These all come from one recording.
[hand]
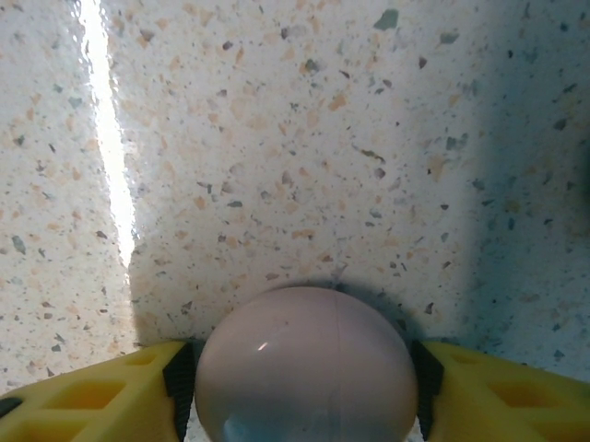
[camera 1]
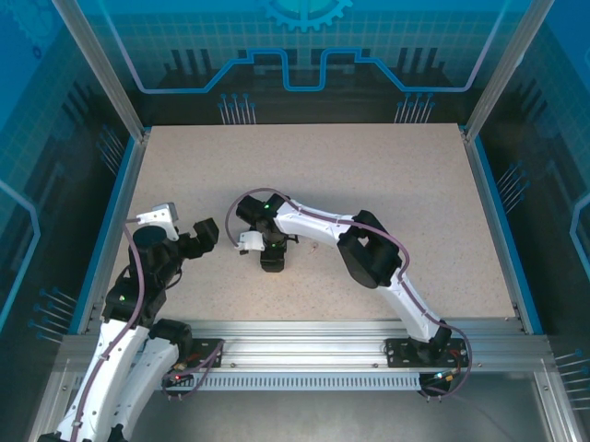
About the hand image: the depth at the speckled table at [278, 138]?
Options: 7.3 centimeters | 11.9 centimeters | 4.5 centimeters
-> 7.3 centimeters
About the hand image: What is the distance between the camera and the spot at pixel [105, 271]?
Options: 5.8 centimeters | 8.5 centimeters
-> 8.5 centimeters
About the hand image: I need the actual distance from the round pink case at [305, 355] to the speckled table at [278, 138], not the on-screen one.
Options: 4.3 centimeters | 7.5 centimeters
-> 4.3 centimeters
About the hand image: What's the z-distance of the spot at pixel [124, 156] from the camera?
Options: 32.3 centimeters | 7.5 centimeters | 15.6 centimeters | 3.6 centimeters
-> 7.5 centimeters
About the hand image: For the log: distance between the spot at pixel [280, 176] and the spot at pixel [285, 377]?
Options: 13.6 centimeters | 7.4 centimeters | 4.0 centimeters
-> 4.0 centimeters
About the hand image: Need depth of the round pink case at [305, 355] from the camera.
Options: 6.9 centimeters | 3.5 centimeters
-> 6.9 centimeters
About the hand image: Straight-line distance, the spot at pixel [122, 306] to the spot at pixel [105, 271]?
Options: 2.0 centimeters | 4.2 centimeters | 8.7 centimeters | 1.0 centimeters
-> 1.0 centimeters
